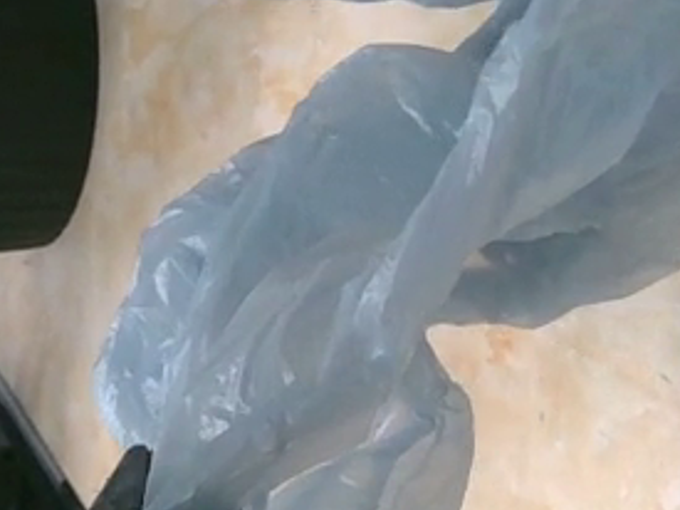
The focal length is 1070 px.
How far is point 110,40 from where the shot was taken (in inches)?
19.96

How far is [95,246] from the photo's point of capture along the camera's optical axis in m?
0.527

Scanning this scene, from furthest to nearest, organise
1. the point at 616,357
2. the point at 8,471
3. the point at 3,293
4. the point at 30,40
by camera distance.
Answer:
the point at 3,293
the point at 8,471
the point at 30,40
the point at 616,357

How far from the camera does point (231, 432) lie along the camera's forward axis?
0.119 m

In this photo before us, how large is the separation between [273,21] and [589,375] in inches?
7.23

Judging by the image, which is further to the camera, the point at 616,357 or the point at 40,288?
the point at 40,288

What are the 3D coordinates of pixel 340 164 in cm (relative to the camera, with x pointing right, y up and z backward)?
(0.0, 1.1, -13.7)

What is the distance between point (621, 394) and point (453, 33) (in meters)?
0.109

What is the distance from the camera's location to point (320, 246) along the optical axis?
5.20 inches

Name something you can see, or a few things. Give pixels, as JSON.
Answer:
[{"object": "film", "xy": [535, 35]}]

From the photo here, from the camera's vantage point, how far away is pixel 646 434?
25.0 cm

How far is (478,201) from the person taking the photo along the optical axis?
0.129 metres

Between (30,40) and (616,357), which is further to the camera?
(30,40)

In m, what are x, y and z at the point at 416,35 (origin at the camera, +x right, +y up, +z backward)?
(0.021, 0.062, -0.316)

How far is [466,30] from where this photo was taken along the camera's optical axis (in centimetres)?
29.8

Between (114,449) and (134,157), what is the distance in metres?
0.142

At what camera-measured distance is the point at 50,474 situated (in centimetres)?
58.2

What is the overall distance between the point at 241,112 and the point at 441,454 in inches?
11.03
